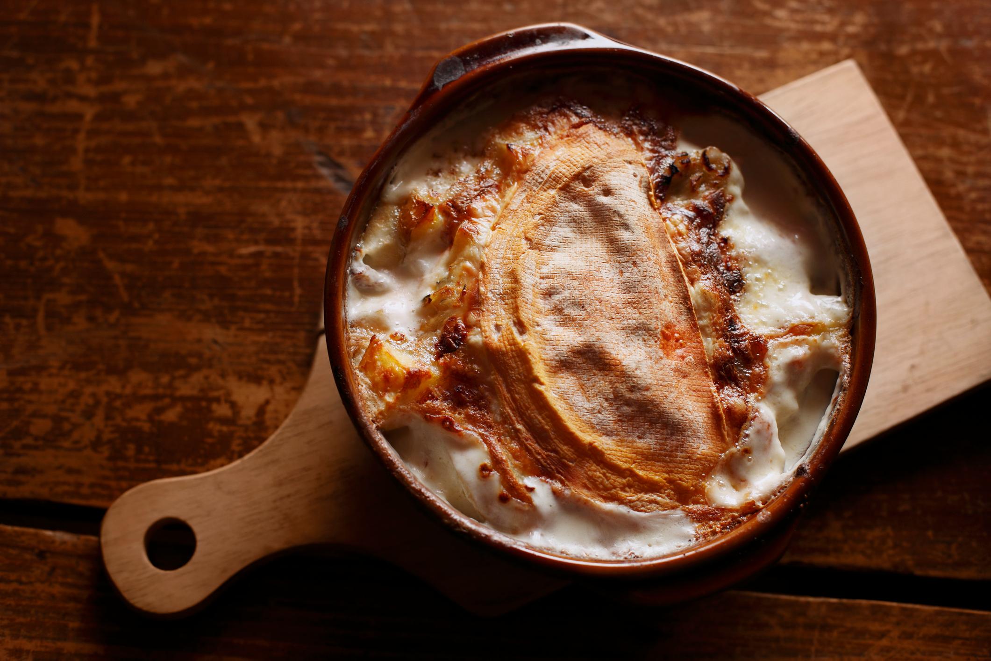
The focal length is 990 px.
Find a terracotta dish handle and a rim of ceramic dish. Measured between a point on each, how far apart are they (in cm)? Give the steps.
Terracotta dish handle: at (510, 51), depth ≈ 32.9 cm
Rim of ceramic dish: at (625, 59), depth ≈ 32.9 cm
Gap across the image ≈ 3.8 cm
Depth gap = 32.9 − 32.9 = 0.0 cm
Straight-line distance = √(gap across the image² + depth gap²) = √(3.8² + 0.0²) = 3.8 cm
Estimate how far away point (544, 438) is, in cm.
30.1
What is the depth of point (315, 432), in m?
0.364
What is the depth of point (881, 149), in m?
0.393
